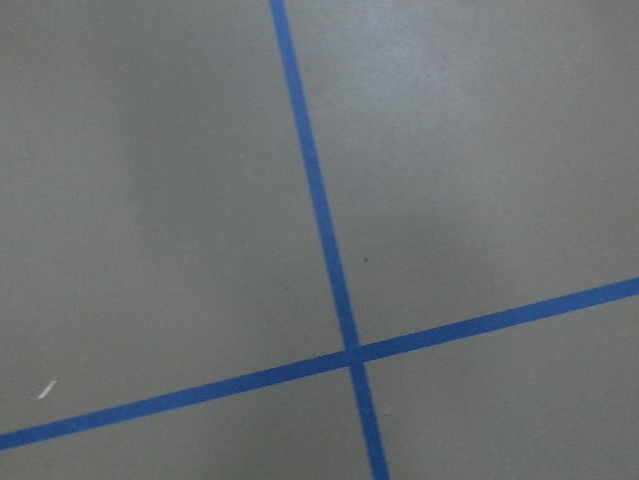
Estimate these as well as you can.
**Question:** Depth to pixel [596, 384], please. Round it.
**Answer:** 31 cm

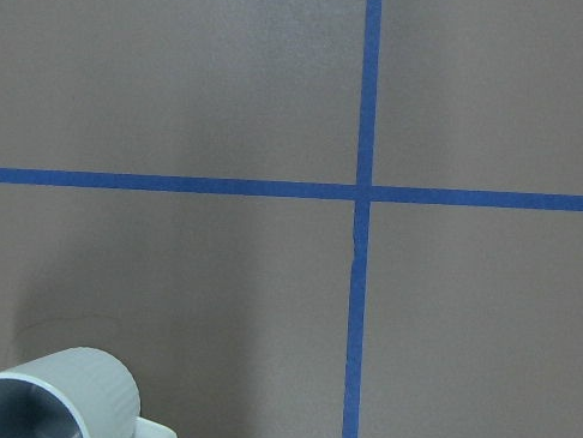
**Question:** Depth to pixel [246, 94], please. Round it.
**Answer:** 37 cm

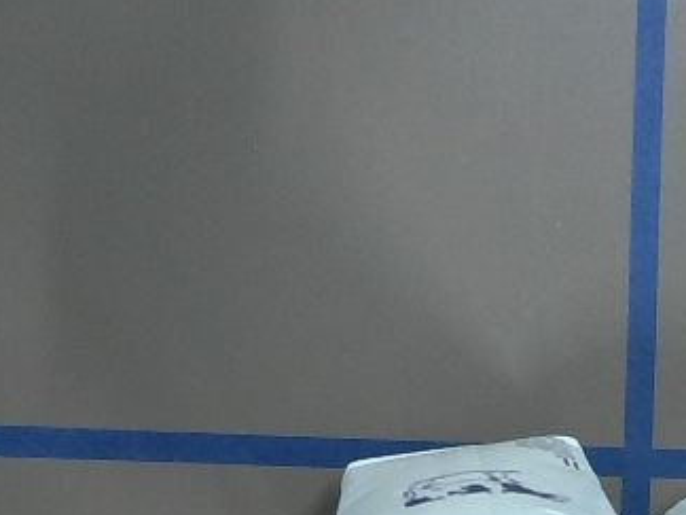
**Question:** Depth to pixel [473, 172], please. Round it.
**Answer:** 33 cm

